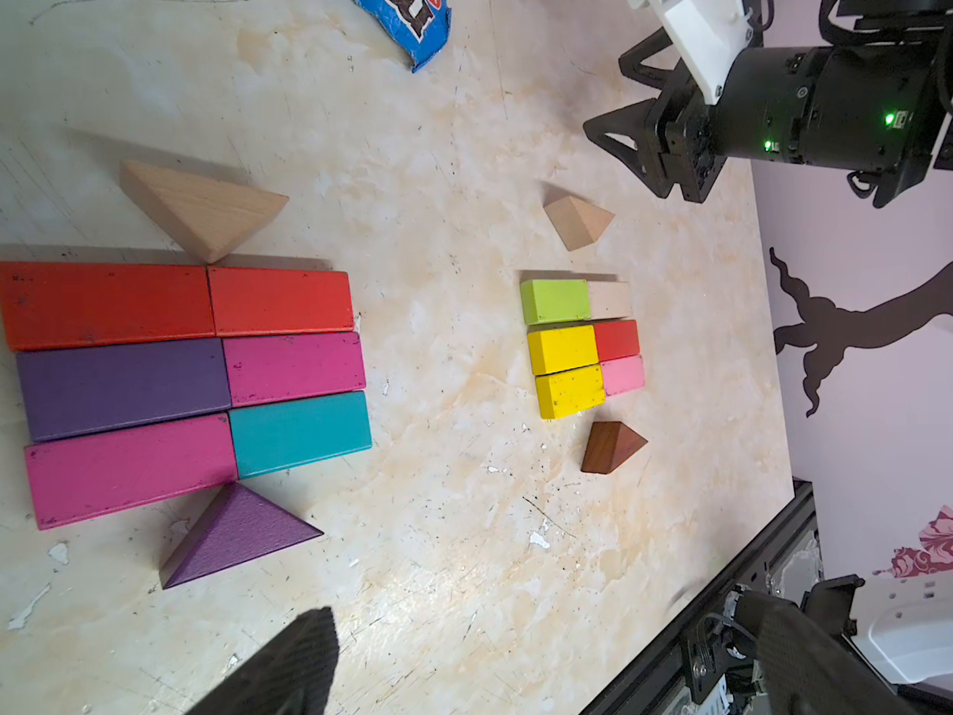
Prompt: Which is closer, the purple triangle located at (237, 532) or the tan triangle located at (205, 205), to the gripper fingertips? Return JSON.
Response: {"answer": "purple triangle"}

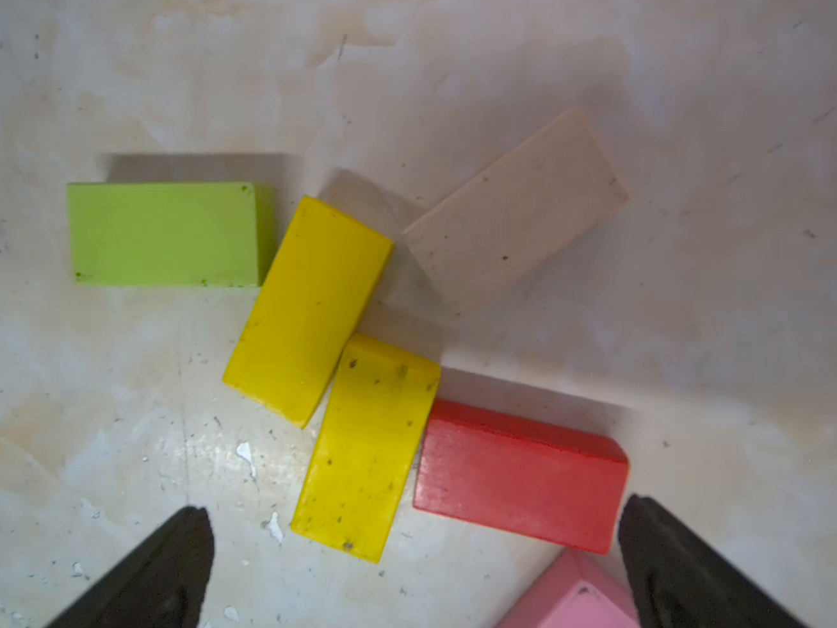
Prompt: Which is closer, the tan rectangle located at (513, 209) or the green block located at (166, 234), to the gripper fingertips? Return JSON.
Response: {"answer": "tan rectangle"}

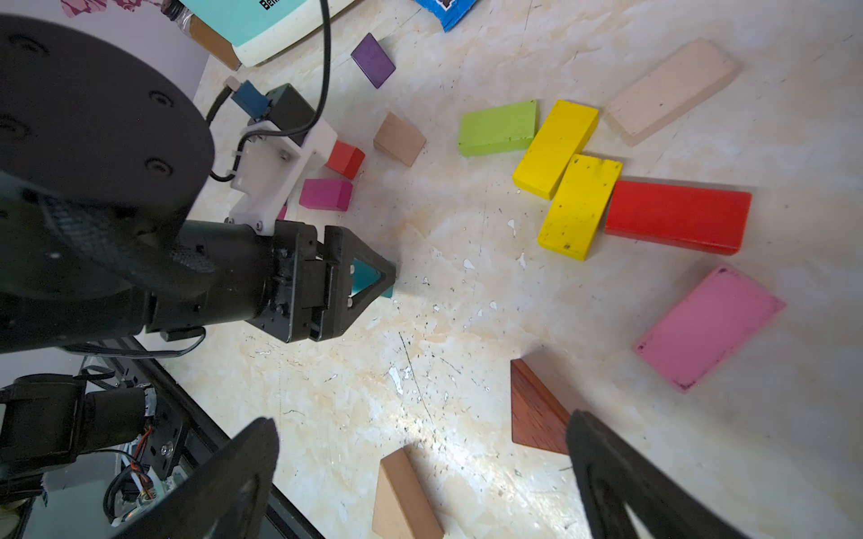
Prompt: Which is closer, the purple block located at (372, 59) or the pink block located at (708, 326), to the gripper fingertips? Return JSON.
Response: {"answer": "pink block"}

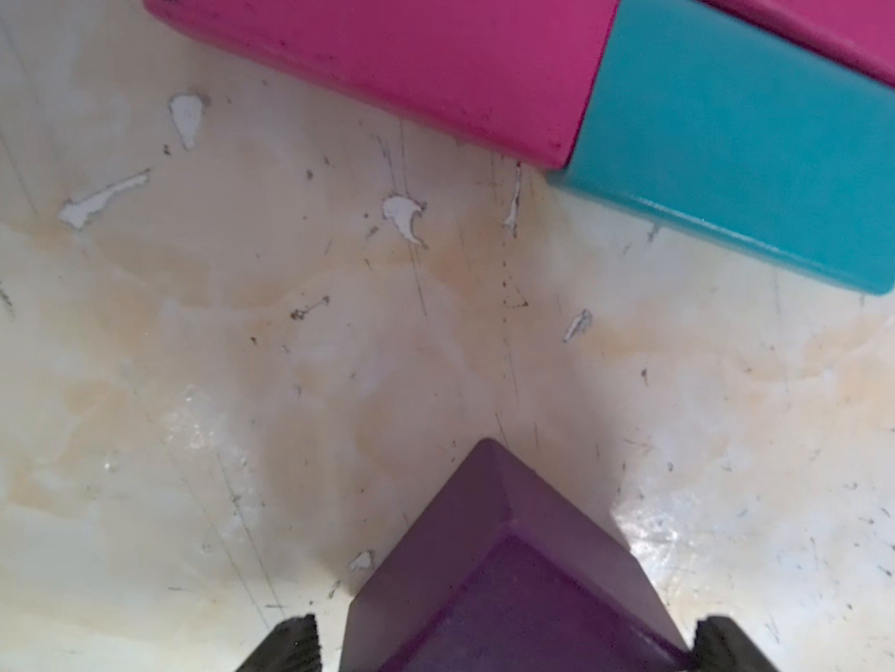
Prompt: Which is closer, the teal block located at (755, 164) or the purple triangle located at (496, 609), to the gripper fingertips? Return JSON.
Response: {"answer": "purple triangle"}

